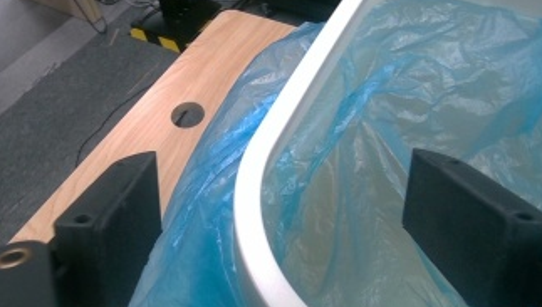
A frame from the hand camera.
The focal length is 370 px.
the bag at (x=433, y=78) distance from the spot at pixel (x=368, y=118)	3.6 cm.
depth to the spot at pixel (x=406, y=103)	15.8 cm.
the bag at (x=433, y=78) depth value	15.9 cm.
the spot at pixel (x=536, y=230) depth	6.9 cm.
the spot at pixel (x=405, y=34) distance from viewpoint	16.1 cm.
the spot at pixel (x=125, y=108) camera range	130.0 cm.
